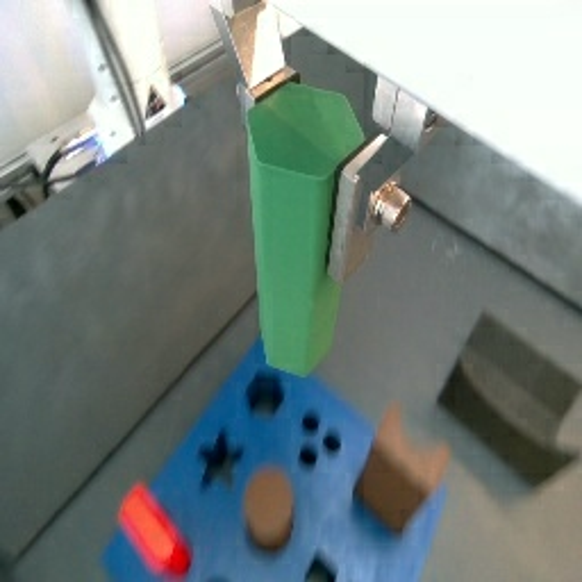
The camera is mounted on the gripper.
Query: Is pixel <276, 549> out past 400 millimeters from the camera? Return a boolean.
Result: False
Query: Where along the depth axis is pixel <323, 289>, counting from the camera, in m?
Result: Pixel <323, 289> sits about 0.162 meters away.
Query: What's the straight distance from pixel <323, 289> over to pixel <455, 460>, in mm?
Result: About 326 millimeters.
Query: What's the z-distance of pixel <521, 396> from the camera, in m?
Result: I'd estimate 0.423 meters.
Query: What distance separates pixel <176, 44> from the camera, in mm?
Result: 854 millimeters, roughly.
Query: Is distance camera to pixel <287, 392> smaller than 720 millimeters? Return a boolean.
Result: True
